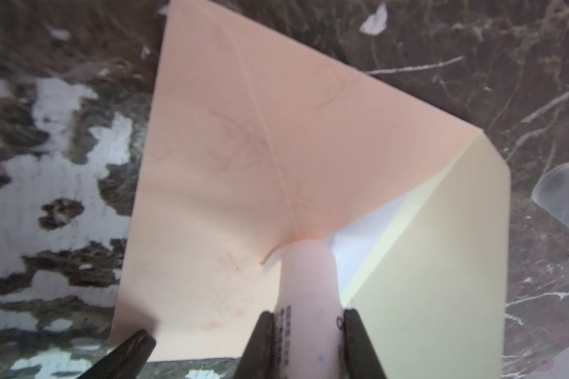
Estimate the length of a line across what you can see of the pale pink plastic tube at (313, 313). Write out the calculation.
Real span ≈ 2.2 cm
Opposite edges: (275, 314), (343, 313)
Apparent span = sqrt((343 - 275)^2 + (314 - 313)^2) = 68 px
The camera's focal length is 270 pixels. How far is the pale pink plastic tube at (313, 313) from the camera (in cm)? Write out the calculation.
Depth = focal length * real span / apparent span = 270 * 2.2 / 68 = 8.7 cm
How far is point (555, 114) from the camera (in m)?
0.116
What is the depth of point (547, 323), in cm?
28.6
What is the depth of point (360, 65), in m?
0.082
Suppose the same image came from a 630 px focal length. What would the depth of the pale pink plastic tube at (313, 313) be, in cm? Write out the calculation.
Depth = focal length * real span / apparent span = 630 * 2.2 / 68 = 20.4 cm
